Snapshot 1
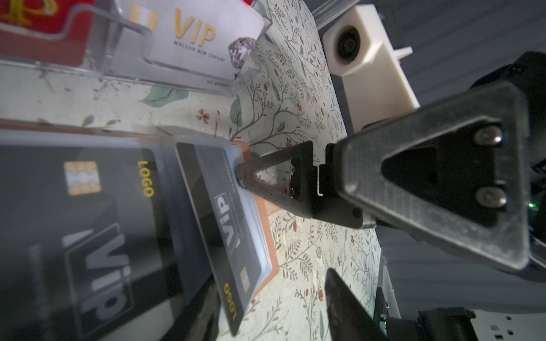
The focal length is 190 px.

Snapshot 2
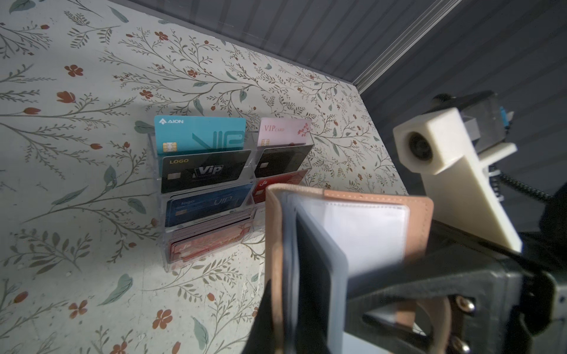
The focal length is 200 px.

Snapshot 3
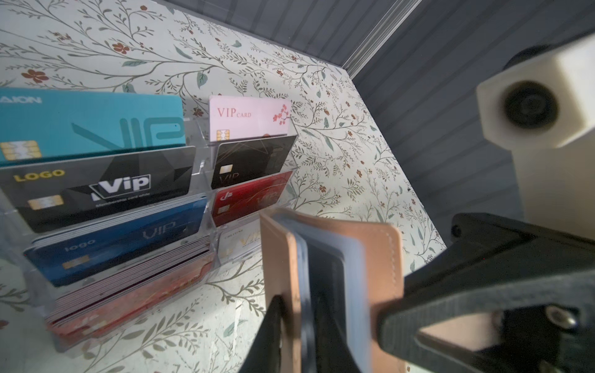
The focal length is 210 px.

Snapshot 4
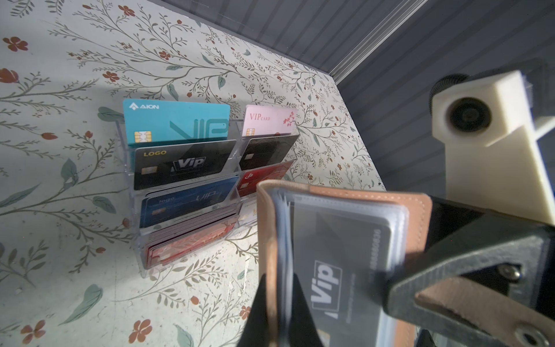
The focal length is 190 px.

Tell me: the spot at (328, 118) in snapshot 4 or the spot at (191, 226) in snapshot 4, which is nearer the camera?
the spot at (191, 226) in snapshot 4
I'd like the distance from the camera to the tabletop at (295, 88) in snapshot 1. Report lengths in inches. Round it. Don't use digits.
twelve inches
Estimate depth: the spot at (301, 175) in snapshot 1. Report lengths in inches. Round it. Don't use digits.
seven inches
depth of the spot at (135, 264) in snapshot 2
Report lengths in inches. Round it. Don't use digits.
eight inches
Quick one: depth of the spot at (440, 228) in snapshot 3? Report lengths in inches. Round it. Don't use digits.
twenty-three inches
